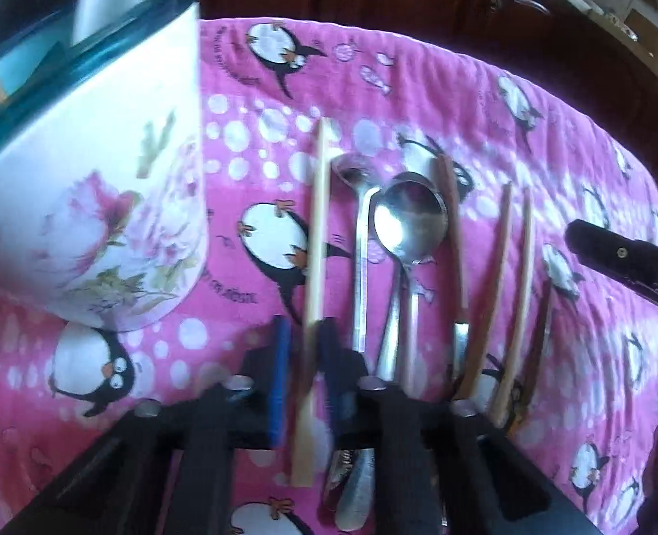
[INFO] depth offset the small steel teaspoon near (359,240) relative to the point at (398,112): -3.1 centimetres.
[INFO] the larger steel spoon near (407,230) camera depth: 14.3 centimetres.
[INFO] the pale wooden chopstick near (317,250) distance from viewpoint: 13.8 centimetres.
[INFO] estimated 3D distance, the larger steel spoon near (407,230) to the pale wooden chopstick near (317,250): 4.5 centimetres.
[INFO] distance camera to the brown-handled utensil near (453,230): 15.8 centimetres.
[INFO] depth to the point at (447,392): 12.1 centimetres.
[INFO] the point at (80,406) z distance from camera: 8.7 centimetres.
